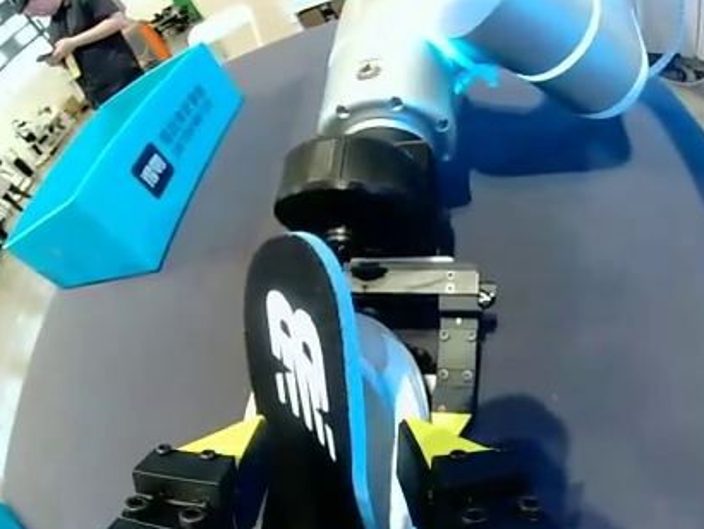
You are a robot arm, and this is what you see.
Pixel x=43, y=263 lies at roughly 15.8 in from the camera.
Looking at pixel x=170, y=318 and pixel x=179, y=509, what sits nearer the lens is pixel x=179, y=509.
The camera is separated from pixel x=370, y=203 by 5.9 in.
